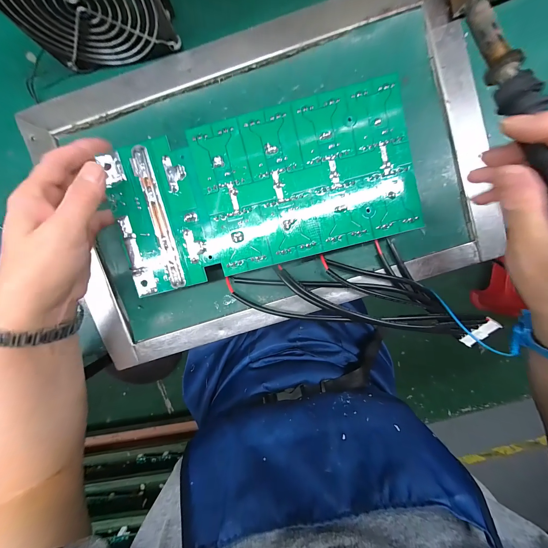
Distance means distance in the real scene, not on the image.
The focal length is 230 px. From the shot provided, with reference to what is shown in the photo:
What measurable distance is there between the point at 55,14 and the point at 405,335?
126.3 cm

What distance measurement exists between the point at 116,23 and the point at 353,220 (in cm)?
26.4

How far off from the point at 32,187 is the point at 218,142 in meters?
0.140

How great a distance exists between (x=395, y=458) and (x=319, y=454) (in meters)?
0.055

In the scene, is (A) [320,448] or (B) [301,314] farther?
(B) [301,314]

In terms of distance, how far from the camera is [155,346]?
272 millimetres

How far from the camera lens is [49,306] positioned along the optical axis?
0.571ft

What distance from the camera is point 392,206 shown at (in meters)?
0.203

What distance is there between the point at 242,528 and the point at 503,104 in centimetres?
31.6

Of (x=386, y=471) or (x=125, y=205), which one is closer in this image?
(x=386, y=471)

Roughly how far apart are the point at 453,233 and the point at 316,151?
0.179 meters

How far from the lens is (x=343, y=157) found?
20.0cm

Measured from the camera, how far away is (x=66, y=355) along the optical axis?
21.0 centimetres

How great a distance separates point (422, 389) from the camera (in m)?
1.079

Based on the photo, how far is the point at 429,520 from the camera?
6.05 inches

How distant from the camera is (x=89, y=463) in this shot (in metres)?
0.888

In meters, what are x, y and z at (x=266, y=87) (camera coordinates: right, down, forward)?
(-0.008, -0.197, 0.246)

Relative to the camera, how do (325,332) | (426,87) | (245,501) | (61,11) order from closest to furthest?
1. (245,501)
2. (61,11)
3. (426,87)
4. (325,332)

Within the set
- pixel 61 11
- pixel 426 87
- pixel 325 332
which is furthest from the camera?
pixel 325 332

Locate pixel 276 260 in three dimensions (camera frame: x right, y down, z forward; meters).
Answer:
(0.002, -0.012, 0.210)

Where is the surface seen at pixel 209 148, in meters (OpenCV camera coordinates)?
(-0.055, -0.107, 0.199)

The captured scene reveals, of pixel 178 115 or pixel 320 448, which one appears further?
pixel 178 115

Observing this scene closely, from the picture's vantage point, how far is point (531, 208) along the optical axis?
0.144 meters
